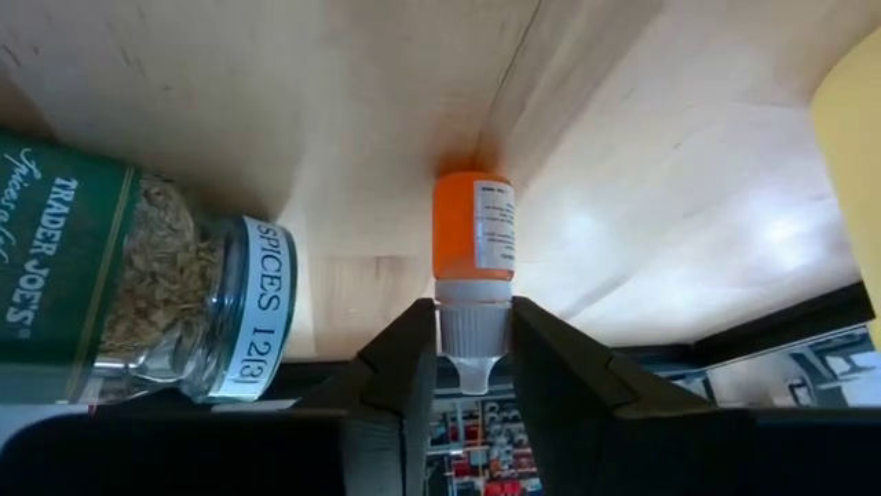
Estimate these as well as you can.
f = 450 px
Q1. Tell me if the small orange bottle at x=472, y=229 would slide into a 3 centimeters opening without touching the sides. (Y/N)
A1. Y

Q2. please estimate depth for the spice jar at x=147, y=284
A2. 8.5 centimeters

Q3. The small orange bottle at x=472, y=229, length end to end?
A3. 4.9 centimeters

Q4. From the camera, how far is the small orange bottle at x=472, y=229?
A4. 9.7 centimeters

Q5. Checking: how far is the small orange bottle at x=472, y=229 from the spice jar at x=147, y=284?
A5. 6.5 centimeters

